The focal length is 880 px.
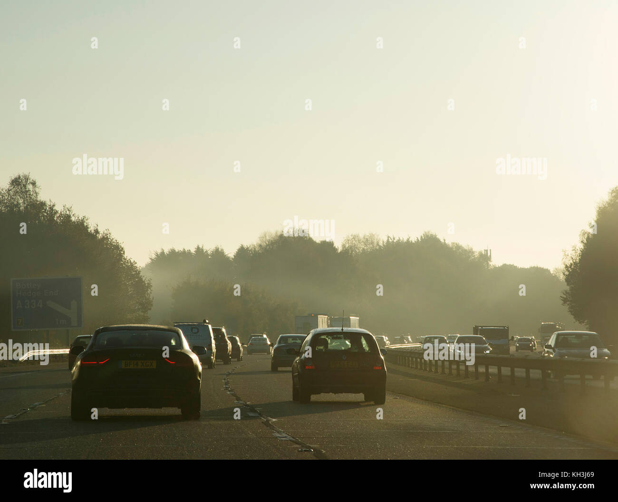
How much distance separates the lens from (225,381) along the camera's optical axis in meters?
27.1

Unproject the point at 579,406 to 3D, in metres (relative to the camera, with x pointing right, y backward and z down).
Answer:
(5.49, -17.86, 3.16)

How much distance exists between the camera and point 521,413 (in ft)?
53.3

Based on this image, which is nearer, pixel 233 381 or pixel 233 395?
pixel 233 395

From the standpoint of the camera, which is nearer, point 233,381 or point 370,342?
point 370,342

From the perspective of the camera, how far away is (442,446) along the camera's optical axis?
35.4 ft

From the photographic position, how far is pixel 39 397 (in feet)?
66.9

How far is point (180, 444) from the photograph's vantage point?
1088 cm

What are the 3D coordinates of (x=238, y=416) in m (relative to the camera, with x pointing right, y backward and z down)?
(-1.19, -14.95, 2.81)

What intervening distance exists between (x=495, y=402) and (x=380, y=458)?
1025cm

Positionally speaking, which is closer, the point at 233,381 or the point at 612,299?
the point at 233,381

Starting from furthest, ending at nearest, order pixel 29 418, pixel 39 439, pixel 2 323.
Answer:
pixel 2 323 → pixel 29 418 → pixel 39 439

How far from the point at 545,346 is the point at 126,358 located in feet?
63.5

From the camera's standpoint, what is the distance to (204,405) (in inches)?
688

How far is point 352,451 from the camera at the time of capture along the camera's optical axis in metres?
10.2

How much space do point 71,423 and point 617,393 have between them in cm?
1286

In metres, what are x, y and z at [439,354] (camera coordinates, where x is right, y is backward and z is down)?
(4.99, -33.50, 3.94)

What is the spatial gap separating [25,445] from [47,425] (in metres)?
2.64

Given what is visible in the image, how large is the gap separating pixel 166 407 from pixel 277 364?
21030mm

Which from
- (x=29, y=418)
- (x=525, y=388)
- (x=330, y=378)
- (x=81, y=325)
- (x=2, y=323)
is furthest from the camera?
(x=2, y=323)

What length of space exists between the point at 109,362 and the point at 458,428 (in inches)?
216

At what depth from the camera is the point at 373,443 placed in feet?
36.5

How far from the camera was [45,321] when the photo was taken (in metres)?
55.5
